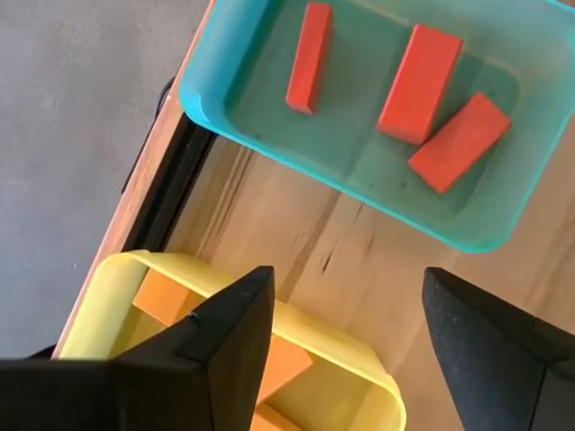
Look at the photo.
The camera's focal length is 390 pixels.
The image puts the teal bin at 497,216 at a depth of twenty centimetres.
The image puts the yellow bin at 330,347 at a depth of twenty-two centimetres.
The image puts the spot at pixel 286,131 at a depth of twenty-six centimetres.
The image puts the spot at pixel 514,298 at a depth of twenty-four centimetres.
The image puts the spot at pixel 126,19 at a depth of one hundred nineteen centimetres.
